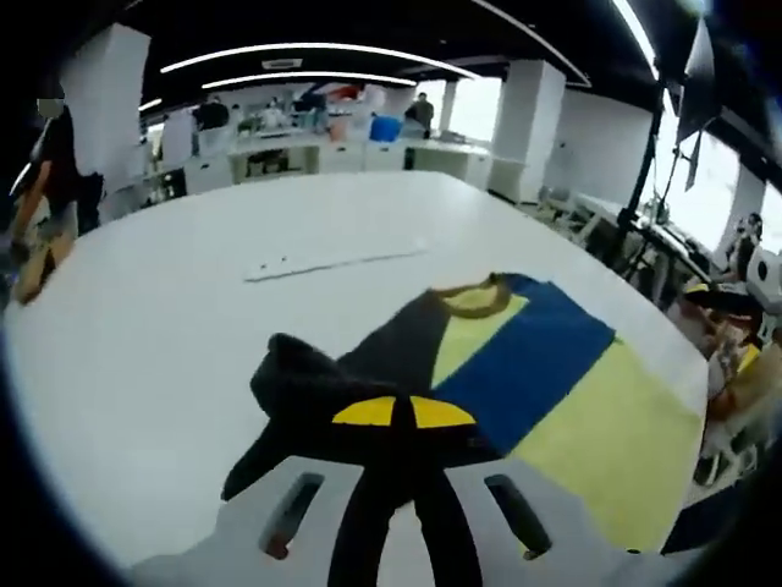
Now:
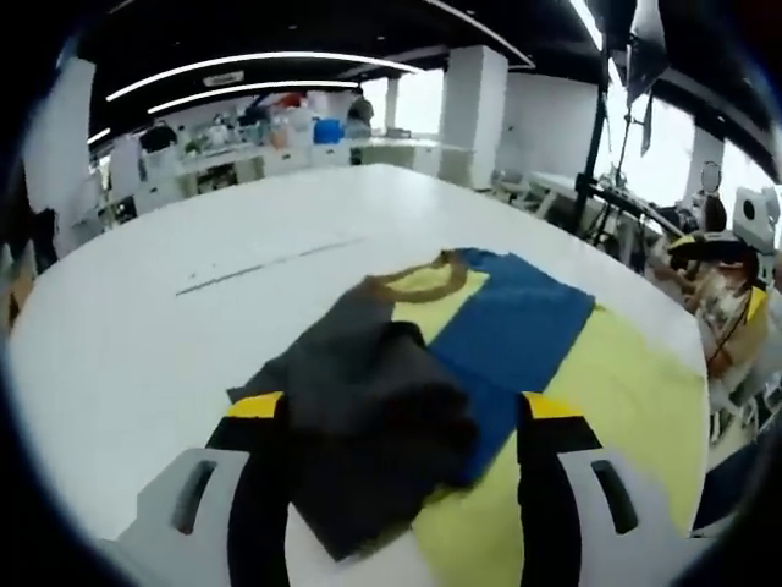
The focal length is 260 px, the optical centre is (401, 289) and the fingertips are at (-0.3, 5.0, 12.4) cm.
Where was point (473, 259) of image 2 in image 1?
[517, 284]
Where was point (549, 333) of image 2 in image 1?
[570, 358]
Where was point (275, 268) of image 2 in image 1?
[341, 270]
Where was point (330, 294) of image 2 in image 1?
[394, 302]
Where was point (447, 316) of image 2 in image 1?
[489, 334]
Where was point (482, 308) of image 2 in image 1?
[518, 330]
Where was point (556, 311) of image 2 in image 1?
[580, 339]
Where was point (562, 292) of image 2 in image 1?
[588, 323]
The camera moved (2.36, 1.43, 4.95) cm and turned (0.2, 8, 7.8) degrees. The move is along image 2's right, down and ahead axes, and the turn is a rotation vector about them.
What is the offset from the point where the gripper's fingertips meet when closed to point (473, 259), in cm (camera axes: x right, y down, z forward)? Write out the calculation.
In image 1: (517, 284)
Lens distortion: too large to triangulate
Depth by eye ~ 33.9 cm
Right of the camera ~ 9.6 cm
Down from the camera ~ -3.9 cm
Offset = (right, down, depth) - fingertips = (9.6, -3.9, 33.9) - (-0.3, 5.0, 12.4) = (9.9, -8.9, 21.5) cm
Between the fingers? no
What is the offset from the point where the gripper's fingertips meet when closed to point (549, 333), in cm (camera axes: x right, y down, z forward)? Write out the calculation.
In image 1: (570, 358)
Lens distortion: too large to triangulate
Depth by eye ~ 23.2 cm
Right of the camera ~ 15.1 cm
Down from the camera ~ 4.5 cm
Offset = (right, down, depth) - fingertips = (15.1, 4.5, 23.2) - (-0.3, 5.0, 12.4) = (15.4, -0.5, 10.8) cm
Between the fingers? no
